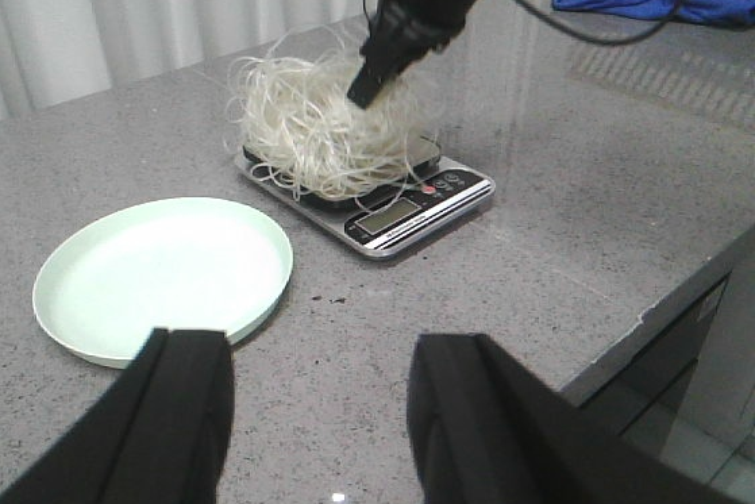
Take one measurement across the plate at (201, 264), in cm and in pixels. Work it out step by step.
Real size: about 18.0 cm
Edges: (34, 307), (290, 250)
Apparent size = sqrt((290 - 34)^2 + (307 - 250)^2) = 262 px
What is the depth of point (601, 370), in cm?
42.8
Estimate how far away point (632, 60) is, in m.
0.82
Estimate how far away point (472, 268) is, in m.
0.50
